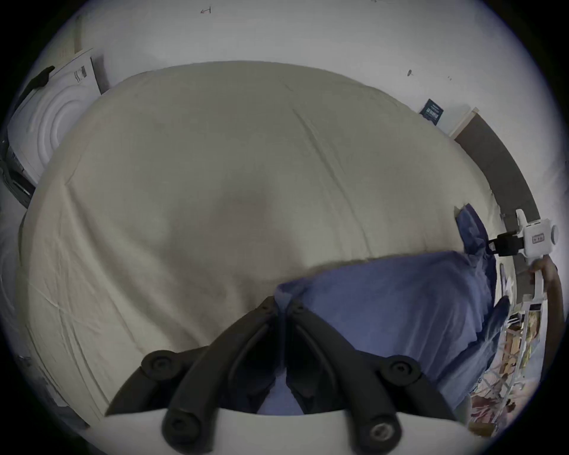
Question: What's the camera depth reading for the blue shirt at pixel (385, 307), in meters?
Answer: 0.169 m

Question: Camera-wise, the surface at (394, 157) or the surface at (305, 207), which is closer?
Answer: the surface at (305, 207)

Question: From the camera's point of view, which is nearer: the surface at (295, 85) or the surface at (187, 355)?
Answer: the surface at (187, 355)

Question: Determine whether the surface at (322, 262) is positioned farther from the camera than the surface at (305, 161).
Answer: no

